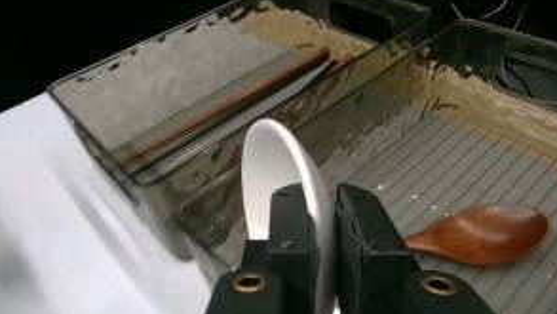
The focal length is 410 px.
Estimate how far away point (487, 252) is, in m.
0.235
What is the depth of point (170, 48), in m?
0.355
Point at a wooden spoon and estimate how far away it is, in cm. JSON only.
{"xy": [478, 235], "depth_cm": 23.9}
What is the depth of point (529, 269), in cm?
24.3
